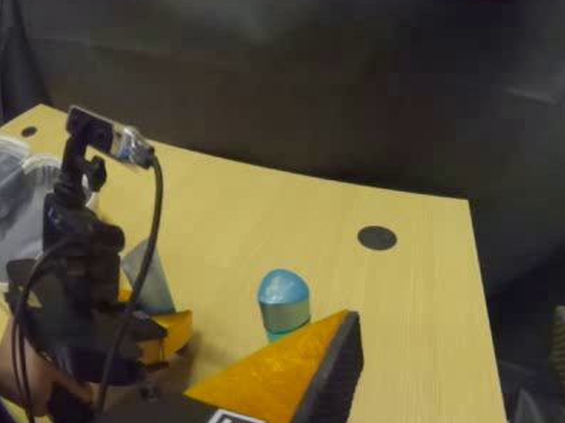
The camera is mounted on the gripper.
range the spot at (226, 355) to the spot at (479, 202) (inches): 20.3
the spot at (200, 310) depth from viewpoint (inches): 21.4
distance the spot at (200, 310) to the spot at (292, 170) (inches): 14.8
the spot at (168, 259) distance from lens (inches): 24.7
